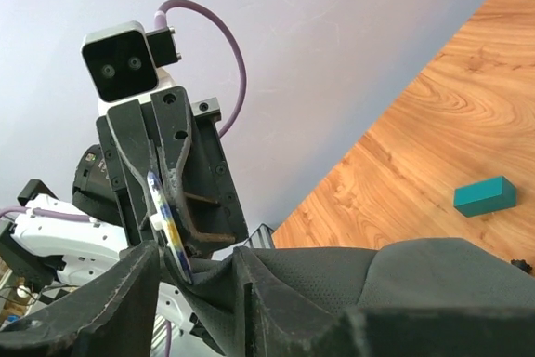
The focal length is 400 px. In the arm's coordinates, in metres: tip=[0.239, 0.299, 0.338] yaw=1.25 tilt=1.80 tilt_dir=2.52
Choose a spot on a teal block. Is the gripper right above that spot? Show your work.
Teal block: at (486, 196)
Going straight down, the gripper lands at: (194, 249)
Offset right in the image: about 0.093 m
Offset up in the image: about 0.242 m
Image right, in the arm's axes = (cos(yaw), sin(yaw)) = (cos(1.25), sin(1.25)) = (0.315, 0.949)
Image up, in the arm's axes = (-sin(yaw), cos(yaw)) = (-0.949, 0.315)
Move = offset right * image right + offset up * image up = 0.093 * (0.315, 0.949) + 0.242 * (-0.949, 0.315) = (-0.200, 0.164) m
Goal = tip + move = (0.239, 0.299) + (-0.200, 0.164) = (0.039, 0.463) m
Distance to move = sqrt((-0.200)^2 + 0.164^2) = 0.259 m
Lined up (within 0.02 m)? 0.259 >= 0.02, so no
